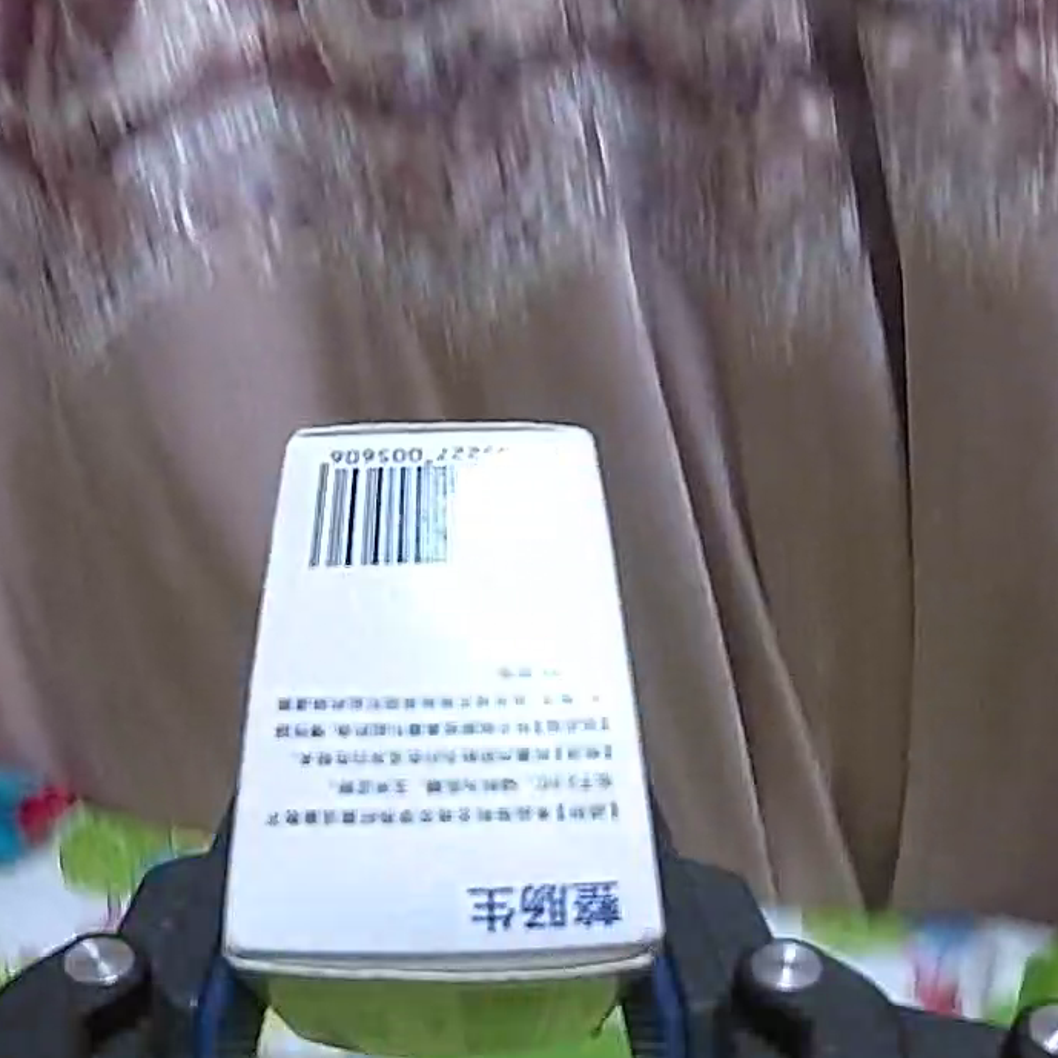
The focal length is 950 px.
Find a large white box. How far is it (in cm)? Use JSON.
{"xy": [446, 839], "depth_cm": 8.5}
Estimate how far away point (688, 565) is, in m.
0.57
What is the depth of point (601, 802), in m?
0.09
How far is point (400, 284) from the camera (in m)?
0.60
